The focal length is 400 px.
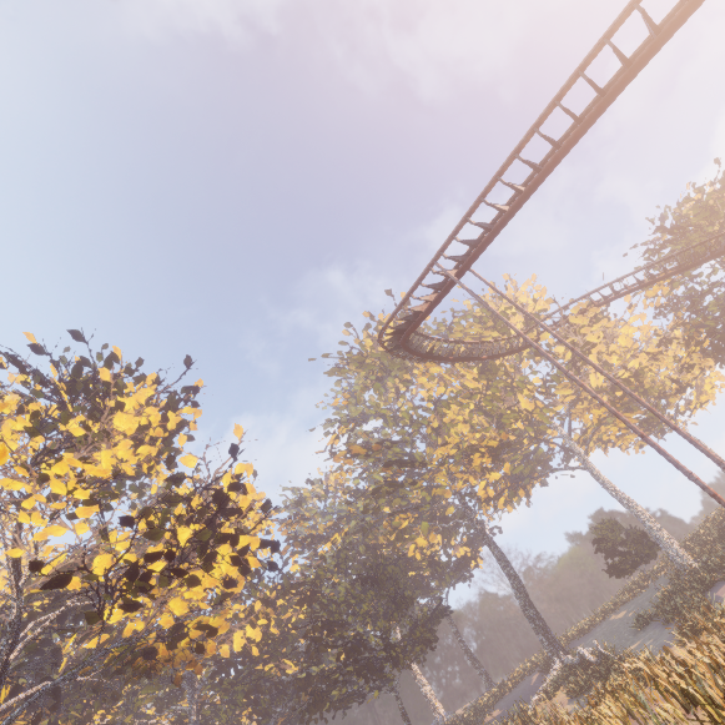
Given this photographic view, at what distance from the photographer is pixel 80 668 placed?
60.2 feet

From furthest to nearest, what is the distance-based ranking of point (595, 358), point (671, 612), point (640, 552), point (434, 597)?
point (434, 597) > point (595, 358) > point (640, 552) > point (671, 612)

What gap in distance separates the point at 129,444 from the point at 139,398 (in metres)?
3.02

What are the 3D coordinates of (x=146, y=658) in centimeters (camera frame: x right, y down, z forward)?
(-1144, 1582, 2177)

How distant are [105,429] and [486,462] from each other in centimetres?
3221

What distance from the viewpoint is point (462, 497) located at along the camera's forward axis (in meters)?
41.4

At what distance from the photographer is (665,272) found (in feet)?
96.1

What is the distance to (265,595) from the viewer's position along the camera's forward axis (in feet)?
127

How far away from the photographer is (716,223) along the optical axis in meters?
30.9

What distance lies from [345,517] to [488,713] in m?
25.4

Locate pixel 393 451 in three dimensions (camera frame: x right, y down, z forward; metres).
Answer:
(3.09, 8.50, 37.91)

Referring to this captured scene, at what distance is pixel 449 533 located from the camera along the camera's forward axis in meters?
52.0

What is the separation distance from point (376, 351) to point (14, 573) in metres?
37.0

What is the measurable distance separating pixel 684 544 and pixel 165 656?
144 ft

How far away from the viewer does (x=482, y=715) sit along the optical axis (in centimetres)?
3954

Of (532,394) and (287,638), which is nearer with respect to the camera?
(532,394)

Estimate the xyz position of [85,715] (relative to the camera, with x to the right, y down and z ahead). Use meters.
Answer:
(-21.74, 27.92, 32.37)

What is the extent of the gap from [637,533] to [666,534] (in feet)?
6.80

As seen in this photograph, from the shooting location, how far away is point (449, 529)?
52852 mm

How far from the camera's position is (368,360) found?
48.8m

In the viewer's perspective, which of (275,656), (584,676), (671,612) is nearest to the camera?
(671,612)

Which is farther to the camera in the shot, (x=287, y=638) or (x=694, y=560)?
(x=287, y=638)
